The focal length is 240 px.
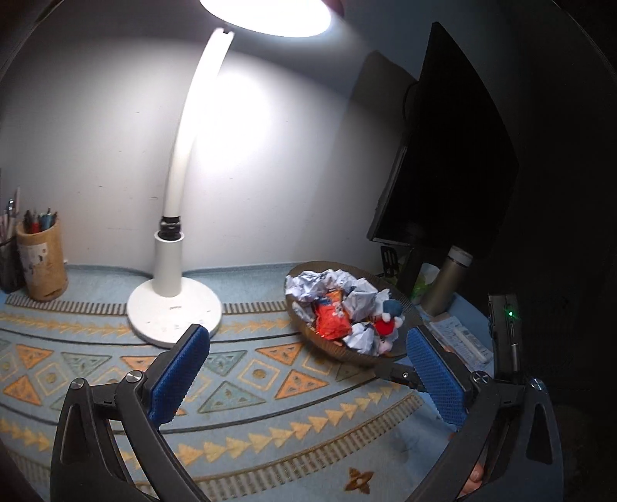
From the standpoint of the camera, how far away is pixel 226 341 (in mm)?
326

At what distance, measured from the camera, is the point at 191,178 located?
34.5 centimetres

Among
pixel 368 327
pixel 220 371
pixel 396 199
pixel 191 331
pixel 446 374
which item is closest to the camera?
pixel 446 374

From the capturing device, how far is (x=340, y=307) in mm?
364

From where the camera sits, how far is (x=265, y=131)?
0.36 metres

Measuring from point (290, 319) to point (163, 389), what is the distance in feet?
1.20

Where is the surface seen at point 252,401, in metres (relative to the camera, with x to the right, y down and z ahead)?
(-0.067, 0.179, 0.252)

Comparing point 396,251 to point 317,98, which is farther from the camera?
point 396,251

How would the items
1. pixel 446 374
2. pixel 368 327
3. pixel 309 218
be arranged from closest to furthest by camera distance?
pixel 446 374
pixel 368 327
pixel 309 218

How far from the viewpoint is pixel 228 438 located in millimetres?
194

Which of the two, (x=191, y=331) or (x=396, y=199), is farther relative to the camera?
(x=396, y=199)

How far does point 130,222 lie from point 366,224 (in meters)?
0.53

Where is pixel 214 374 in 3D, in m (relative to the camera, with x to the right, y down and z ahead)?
(-0.120, 0.153, 0.268)

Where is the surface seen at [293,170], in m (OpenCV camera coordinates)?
(-0.023, -0.164, 0.426)

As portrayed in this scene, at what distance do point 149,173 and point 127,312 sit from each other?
8.80 inches

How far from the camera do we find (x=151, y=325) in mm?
275

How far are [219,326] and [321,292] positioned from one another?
0.559ft

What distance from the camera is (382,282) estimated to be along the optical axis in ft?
1.68

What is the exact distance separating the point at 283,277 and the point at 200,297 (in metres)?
0.20

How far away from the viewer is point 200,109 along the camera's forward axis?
23.5 centimetres

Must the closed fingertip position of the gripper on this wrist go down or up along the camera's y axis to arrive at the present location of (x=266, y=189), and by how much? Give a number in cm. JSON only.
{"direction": "up", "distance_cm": 16.1}

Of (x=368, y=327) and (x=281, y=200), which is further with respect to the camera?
(x=281, y=200)

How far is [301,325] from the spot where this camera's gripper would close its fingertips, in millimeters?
208

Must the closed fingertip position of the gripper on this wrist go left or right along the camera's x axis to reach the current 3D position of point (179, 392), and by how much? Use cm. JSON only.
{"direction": "left", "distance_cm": 5.0}

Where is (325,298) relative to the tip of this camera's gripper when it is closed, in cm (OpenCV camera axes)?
(3.2, 3.2, 25.3)

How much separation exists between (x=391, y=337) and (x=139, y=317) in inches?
16.66

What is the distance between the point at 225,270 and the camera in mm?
460
